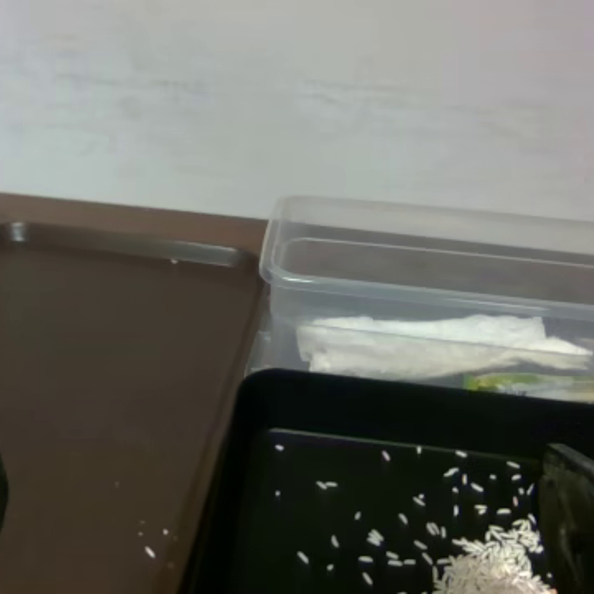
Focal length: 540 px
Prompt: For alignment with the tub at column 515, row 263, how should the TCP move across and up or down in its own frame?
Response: To line the gripper up with the tub at column 515, row 263 in its own frame, it should move 7.8 inches to the right and 3.2 inches down.

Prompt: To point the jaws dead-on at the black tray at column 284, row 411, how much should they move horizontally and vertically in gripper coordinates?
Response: The in-plane displacement from the gripper axis to the black tray at column 284, row 411 amounts to 0.5 inches to the right and 5.2 inches down.

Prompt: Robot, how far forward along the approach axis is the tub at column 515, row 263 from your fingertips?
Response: Only counting the approach direction, the tub at column 515, row 263 is forward of the fingertip plane by 12.7 inches.

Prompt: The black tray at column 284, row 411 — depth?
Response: The black tray at column 284, row 411 sits 13.0 inches from the camera.

